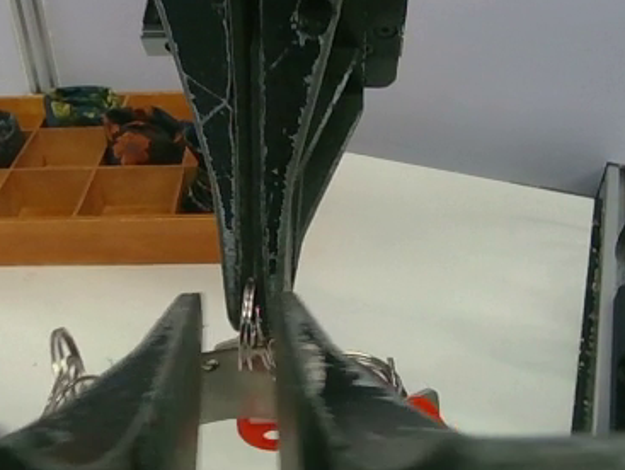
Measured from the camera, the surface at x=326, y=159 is 7.6 in away.
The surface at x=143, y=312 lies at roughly 20.7 in from the camera.
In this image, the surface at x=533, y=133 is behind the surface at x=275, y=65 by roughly 22.9 in.
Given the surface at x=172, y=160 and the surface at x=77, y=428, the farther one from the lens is the surface at x=172, y=160.
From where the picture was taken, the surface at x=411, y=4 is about 27.2 in away.
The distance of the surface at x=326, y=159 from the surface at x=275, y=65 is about 2.0 in.
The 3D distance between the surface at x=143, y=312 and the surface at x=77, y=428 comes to 18.3 in.
